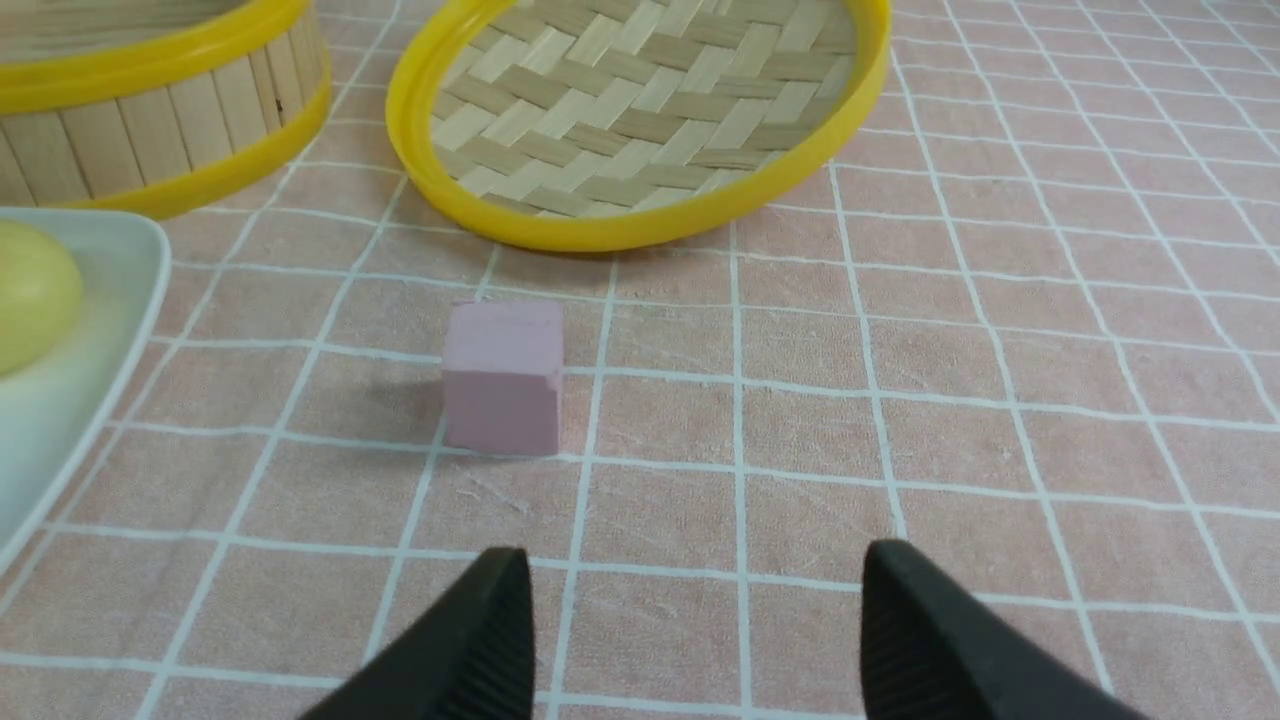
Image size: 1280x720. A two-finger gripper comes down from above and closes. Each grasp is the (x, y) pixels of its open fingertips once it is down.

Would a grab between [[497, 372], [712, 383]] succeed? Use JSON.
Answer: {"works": false, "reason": "finger_hits_object"}

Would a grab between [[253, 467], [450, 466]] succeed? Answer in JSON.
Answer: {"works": false, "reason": "slips"}

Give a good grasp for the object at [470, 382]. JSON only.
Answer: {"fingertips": [[421, 393], [597, 398]]}

